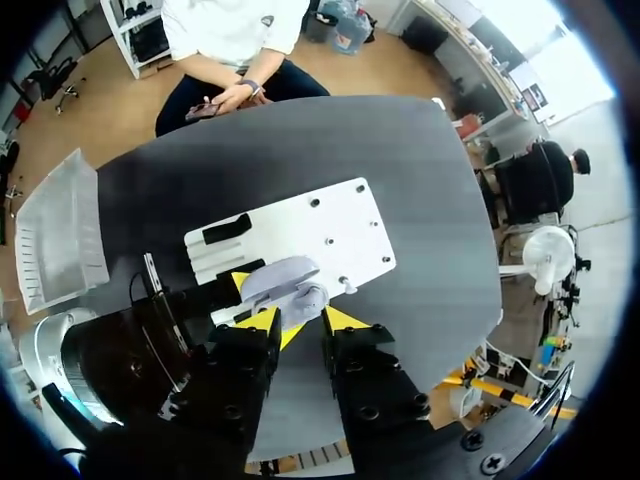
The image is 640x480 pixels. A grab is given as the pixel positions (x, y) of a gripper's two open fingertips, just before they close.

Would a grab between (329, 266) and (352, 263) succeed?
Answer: No

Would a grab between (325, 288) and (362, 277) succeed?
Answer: Yes

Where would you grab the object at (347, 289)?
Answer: [[332, 286], [356, 280]]

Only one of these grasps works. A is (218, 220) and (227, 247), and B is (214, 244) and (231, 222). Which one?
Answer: A

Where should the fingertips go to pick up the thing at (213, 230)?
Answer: [[200, 242], [257, 218]]

